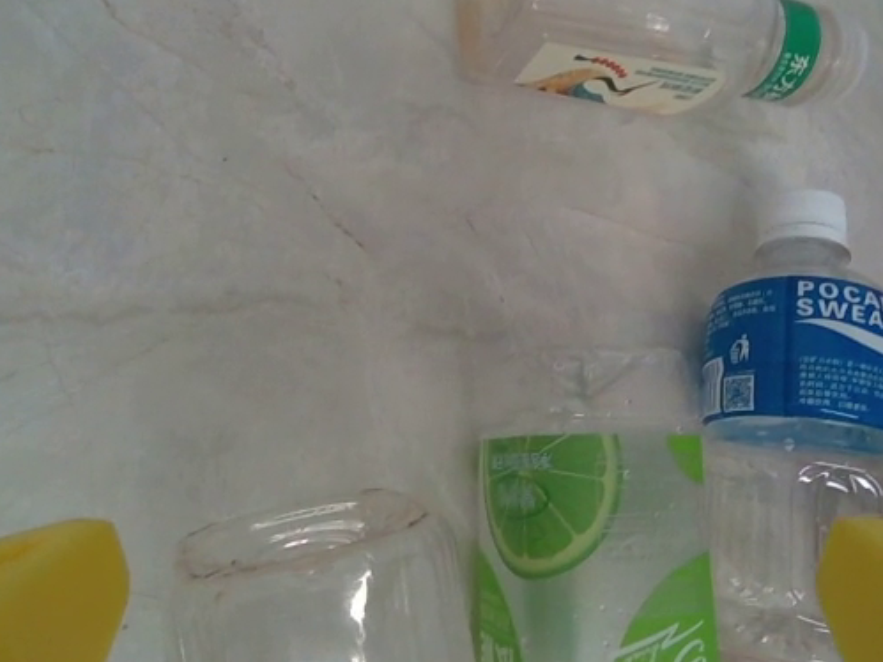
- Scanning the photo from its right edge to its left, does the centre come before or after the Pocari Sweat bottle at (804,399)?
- after
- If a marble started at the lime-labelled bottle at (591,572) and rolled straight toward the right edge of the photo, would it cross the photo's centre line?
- no
